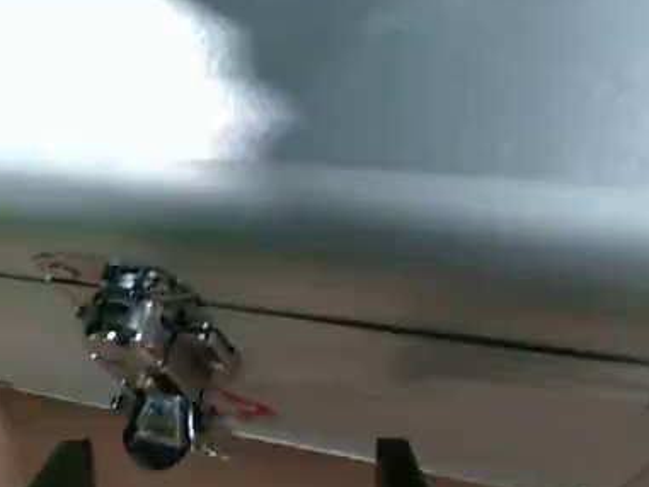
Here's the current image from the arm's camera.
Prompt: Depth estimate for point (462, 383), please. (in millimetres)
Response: Maybe 139 mm.

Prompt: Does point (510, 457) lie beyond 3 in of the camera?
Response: yes

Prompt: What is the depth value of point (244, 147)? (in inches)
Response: Maybe 4 in.

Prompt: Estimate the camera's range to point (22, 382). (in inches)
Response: Its depth is about 9 in.

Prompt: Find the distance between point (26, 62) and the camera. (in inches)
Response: Looks like 5 in.

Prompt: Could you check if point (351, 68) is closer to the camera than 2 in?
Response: no

